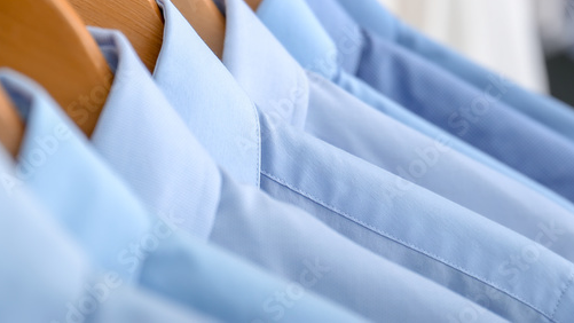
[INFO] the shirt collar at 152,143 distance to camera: 21 in.
